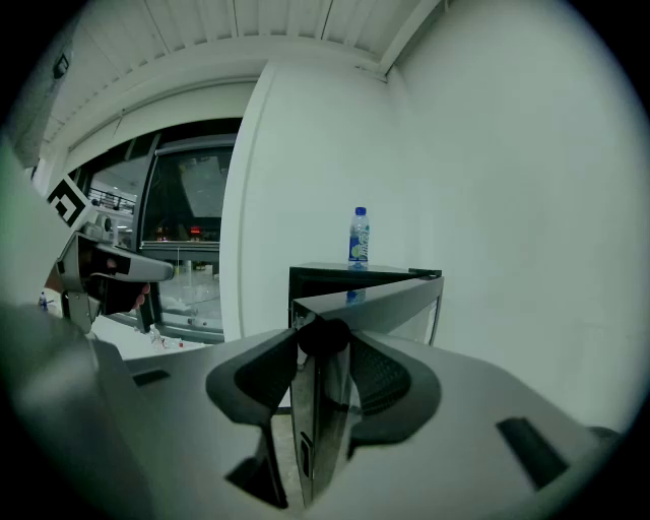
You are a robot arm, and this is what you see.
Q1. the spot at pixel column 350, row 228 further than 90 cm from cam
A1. no

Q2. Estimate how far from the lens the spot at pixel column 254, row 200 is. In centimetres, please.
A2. 69.0 cm

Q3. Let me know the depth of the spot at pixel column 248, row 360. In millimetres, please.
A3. 62 mm

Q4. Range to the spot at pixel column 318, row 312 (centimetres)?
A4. 9.9 cm

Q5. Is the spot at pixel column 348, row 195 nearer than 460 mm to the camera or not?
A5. no

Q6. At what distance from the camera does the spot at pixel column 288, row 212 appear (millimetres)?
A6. 720 mm

